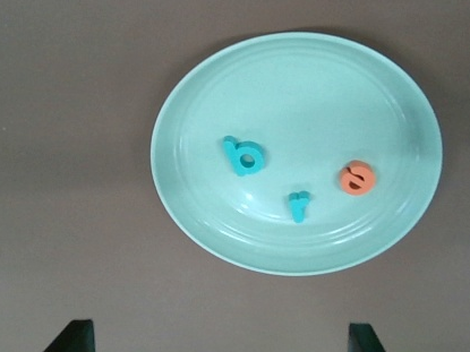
Q: Is the blue plate located at (325,103) to the gripper's left or to its right? Reply in plain English.
A: Aligning the TCP with the blue plate located at (325,103) requires a shift to the right.
Q: What forward advance puts the fingertips level with the blue plate located at (325,103)? Reply in plain English.
A: Along the gripper's pointing direction, the blue plate located at (325,103) lies ahead of the fingertips by 5.6 in.
Q: vertical distance from gripper axis to the blue plate located at (325,103) (tool frame)? Reply in plain English.
A: In the end effector's frame, the blue plate located at (325,103)'s up/down displacement from the approach line is 3.6 in up.
